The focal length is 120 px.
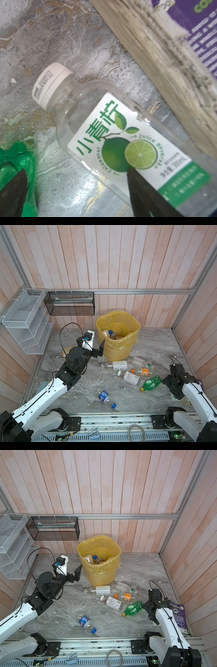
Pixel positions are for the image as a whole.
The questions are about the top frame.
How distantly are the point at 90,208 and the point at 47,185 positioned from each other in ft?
0.195

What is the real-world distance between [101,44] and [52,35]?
2.14 inches

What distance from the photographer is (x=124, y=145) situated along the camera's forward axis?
0.098 meters

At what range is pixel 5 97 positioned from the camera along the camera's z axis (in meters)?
0.120

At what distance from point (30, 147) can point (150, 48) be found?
0.515 feet

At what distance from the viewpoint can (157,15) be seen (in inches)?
3.92

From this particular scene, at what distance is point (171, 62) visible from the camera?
0.352 ft

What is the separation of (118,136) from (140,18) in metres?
0.084

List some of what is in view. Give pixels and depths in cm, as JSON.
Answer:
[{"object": "worn purple-cover book", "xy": [174, 74], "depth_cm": 11.0}, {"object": "lime-label bottle", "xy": [127, 146], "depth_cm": 9.8}]

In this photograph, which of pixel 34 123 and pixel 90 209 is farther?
pixel 90 209

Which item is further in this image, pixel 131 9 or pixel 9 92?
pixel 9 92

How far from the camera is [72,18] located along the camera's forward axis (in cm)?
12.1

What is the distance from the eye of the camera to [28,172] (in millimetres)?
111

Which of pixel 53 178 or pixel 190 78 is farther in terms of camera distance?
pixel 53 178

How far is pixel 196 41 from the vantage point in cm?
10.8

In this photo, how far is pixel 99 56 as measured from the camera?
129mm

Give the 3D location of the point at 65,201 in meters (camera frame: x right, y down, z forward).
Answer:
(-0.055, 0.109, 0.144)

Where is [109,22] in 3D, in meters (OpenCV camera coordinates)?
(-0.001, -0.076, 0.117)
